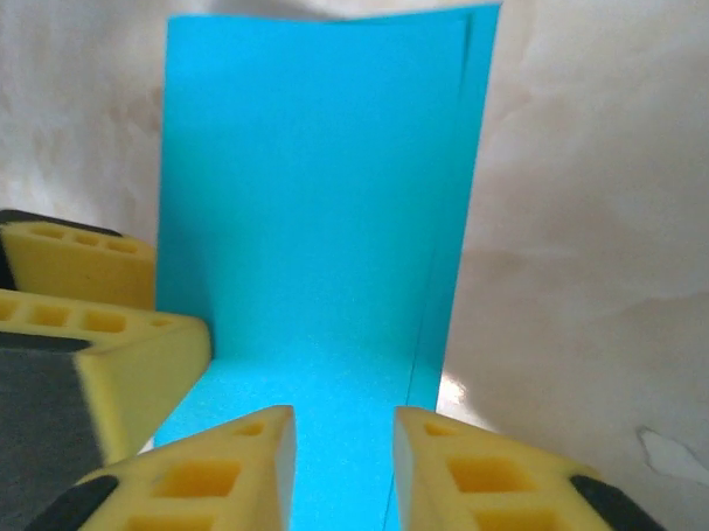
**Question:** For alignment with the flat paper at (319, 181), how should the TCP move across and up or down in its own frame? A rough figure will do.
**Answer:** 0.01 m to the left, 0.04 m up

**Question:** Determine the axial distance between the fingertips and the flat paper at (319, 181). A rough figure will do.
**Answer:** 0.04 m

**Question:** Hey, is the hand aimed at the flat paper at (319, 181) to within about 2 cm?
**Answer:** no

